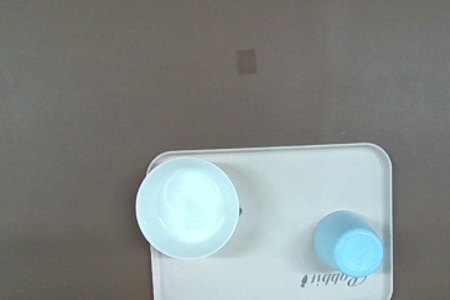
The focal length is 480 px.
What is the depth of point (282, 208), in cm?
60.8
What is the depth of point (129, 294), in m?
0.62
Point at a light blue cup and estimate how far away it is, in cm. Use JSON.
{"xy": [348, 248], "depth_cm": 52.3}
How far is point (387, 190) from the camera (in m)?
0.60
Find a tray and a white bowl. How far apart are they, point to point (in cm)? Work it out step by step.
Tray: at (263, 299), depth ≈ 61.9 cm
White bowl: at (187, 208), depth ≈ 59.1 cm
Gap across the image ≈ 15.0 cm
Depth gap = 61.9 − 59.1 = 2.8 cm
Total distance = √(gap across the image² + depth gap²) = √(15.0² + 2.8²) = 15.3 cm
